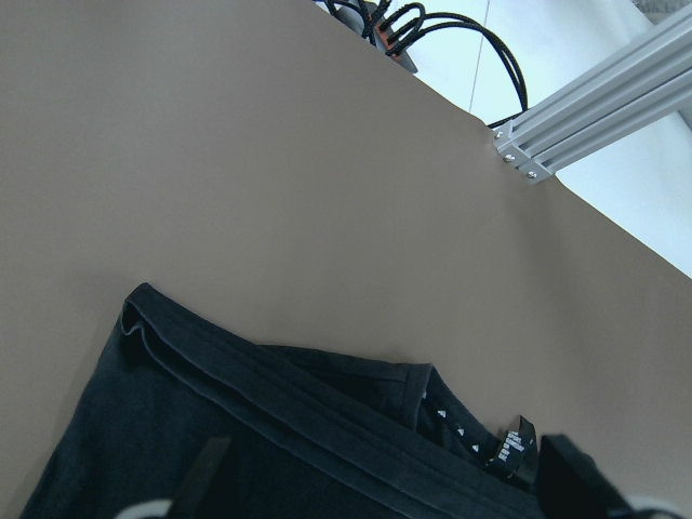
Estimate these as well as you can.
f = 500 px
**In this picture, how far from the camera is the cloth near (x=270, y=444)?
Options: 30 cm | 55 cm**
30 cm

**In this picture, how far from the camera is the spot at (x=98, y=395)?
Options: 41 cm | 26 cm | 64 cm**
26 cm

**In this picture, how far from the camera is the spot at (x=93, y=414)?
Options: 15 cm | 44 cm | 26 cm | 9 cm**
26 cm

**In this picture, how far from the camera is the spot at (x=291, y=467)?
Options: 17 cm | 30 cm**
30 cm

